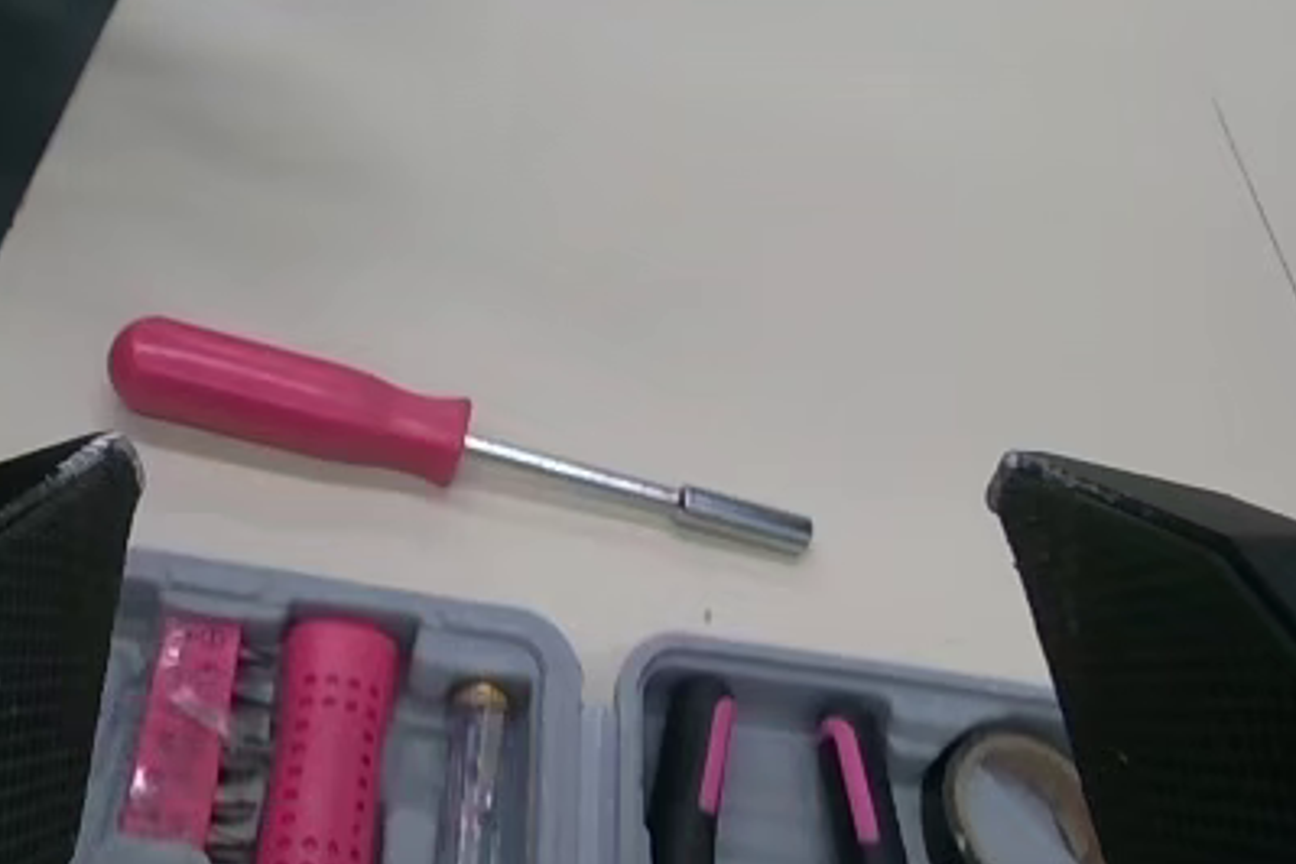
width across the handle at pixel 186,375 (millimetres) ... 22
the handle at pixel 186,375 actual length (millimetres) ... 83
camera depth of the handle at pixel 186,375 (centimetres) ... 29.3
